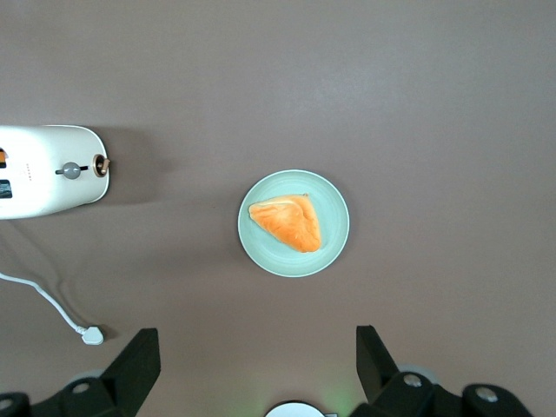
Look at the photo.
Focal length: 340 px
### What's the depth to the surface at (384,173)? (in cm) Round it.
Maybe 60 centimeters.

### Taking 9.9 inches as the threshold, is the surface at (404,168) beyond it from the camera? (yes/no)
Yes

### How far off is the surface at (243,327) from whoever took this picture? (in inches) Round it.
Close to 26 inches.

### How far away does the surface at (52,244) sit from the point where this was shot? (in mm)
Roughly 640 millimeters from the viewpoint.

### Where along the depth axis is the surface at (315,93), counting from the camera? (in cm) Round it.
Around 58 centimeters.

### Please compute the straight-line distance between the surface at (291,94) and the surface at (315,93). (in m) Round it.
It comes to 0.04 meters.

